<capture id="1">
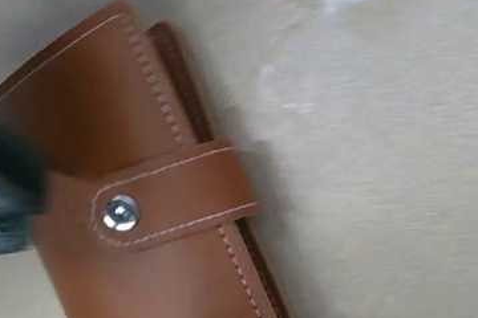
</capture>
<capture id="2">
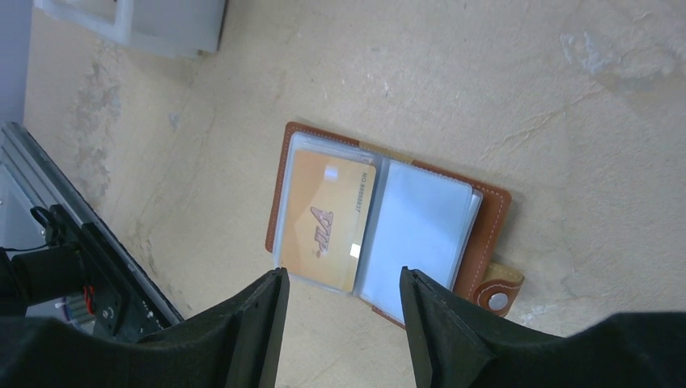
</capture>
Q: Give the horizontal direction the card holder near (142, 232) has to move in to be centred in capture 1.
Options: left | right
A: right
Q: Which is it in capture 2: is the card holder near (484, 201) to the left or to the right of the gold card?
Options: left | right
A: right
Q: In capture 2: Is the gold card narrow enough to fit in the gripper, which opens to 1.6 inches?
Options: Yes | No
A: No
